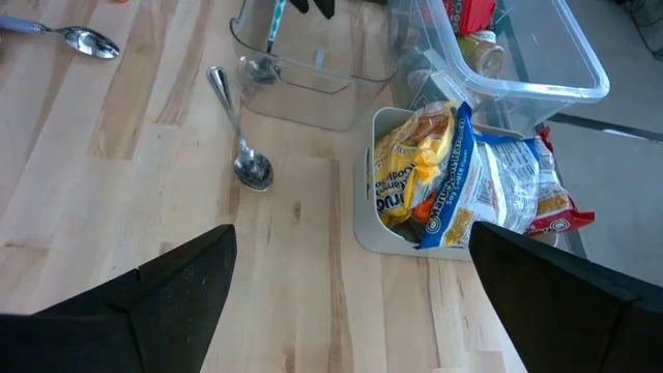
Camera distance of the snack bag at (412, 149)? Measure in cm. Just the number.
=> 30.9
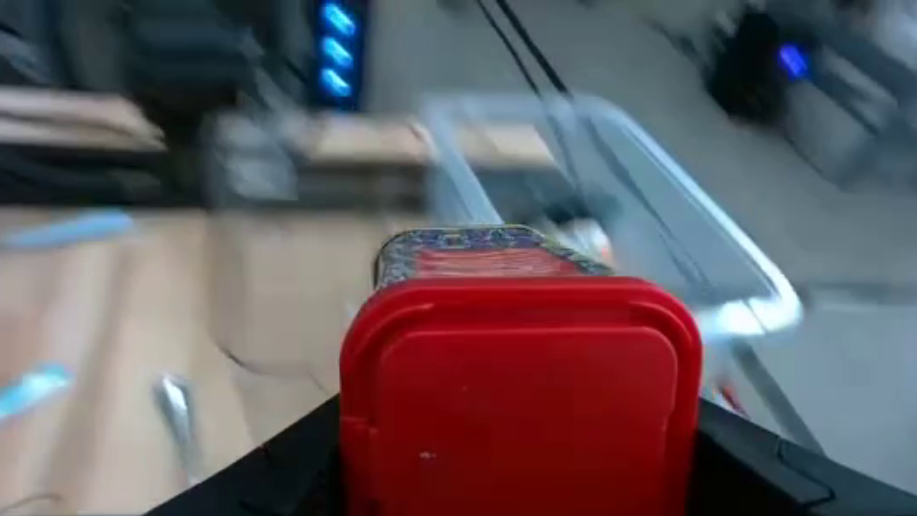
Camera distance of the red-lidded tin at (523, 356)? Measure in cm. Just the number.
=> 7.0
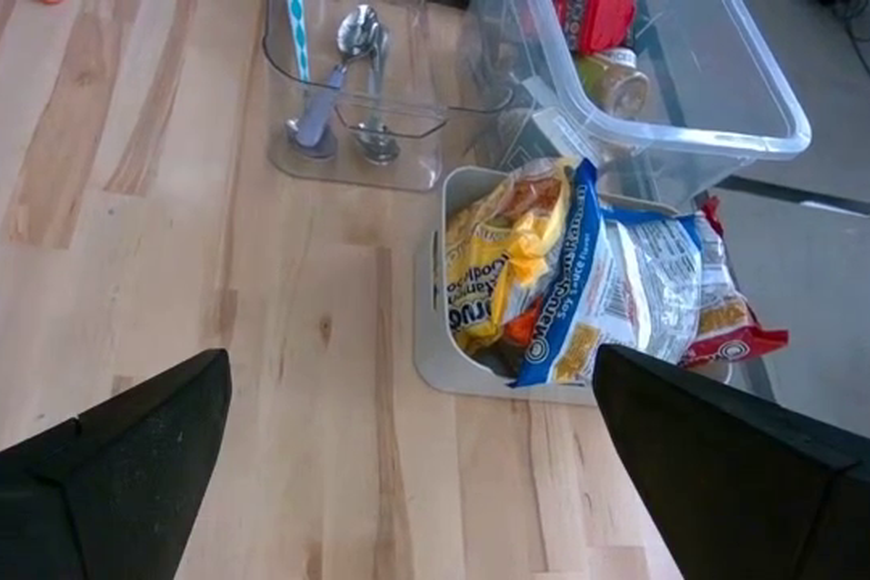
Camera distance of the metal spoon at (355, 37)? Measure in cm. Just the number.
=> 47.7
